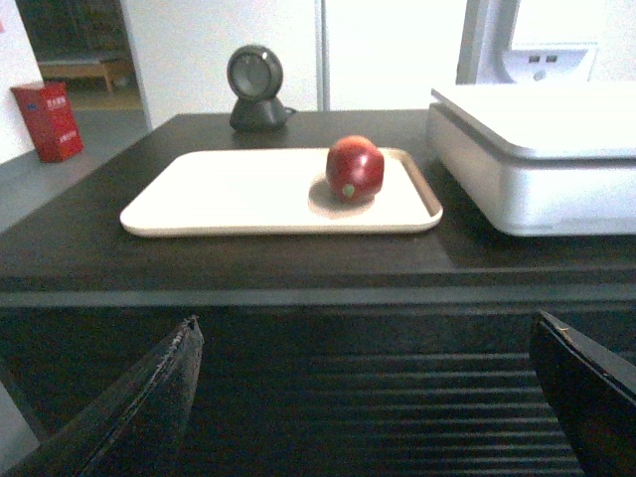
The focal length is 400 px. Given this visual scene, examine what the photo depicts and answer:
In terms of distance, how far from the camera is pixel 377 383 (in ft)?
1.168

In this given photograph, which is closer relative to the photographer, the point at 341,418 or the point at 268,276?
the point at 268,276

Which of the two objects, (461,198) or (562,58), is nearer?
(461,198)

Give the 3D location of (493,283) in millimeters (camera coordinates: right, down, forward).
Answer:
(129, 28, 312)

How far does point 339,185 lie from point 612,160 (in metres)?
0.224

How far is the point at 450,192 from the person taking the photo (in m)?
0.433

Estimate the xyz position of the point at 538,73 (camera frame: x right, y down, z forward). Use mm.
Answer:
(310, -259, 586)

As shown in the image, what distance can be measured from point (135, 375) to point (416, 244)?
28.6 cm

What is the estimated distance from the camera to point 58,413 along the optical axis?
1.270 ft

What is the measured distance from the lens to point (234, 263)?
323 millimetres

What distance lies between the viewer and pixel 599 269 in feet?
0.996

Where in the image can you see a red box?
(49, 118)

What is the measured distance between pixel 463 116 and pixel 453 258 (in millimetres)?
164

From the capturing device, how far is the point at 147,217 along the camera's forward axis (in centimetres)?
38.4

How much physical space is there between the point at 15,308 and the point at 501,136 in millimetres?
424

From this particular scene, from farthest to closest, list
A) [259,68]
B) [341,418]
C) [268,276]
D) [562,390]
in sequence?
[259,68] > [341,418] > [268,276] > [562,390]

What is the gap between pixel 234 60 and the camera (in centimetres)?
65.8

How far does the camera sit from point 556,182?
0.996 ft
